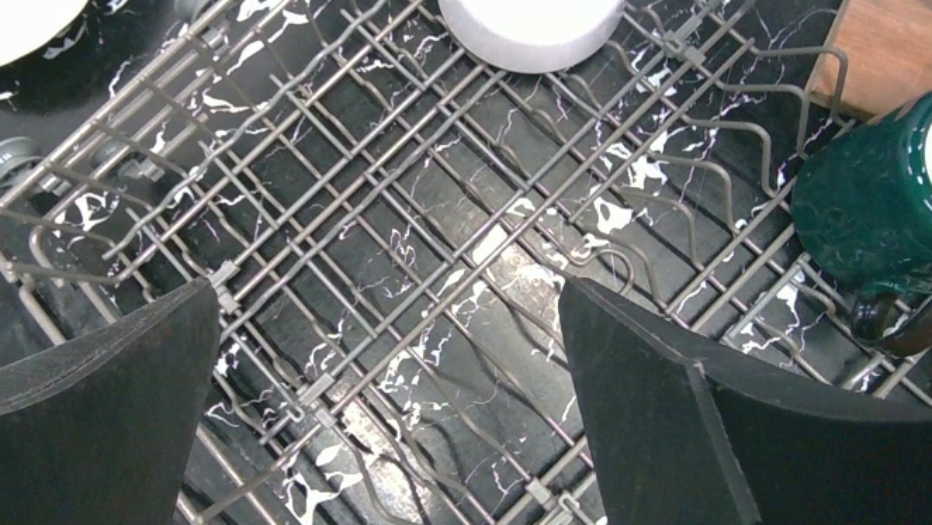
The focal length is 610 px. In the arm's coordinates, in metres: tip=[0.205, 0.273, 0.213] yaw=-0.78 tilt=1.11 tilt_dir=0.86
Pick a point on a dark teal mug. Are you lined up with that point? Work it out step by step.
Dark teal mug: at (898, 204)
Going straight down, the gripper lands at: (436, 326)
Error right in the image: about 0.198 m
Error up in the image: about 0.043 m
Image right, in the arm's axes = (cos(yaw), sin(yaw)) = (cos(-0.78), sin(-0.78)) = (0.711, -0.703)
Image up, in the arm's axes = (-sin(yaw), cos(yaw)) = (0.703, 0.711)
Move = error right * image right + error up * image up = 0.198 * (0.711, -0.703) + 0.043 * (0.703, 0.711) = (0.171, -0.109) m
Goal = tip + move = (0.205, 0.273) + (0.171, -0.109) = (0.376, 0.164) m
Distance to move = sqrt(0.171^2 + (-0.109)^2) = 0.203 m
Lined up (within 0.02 m)? 0.203 >= 0.02, so no
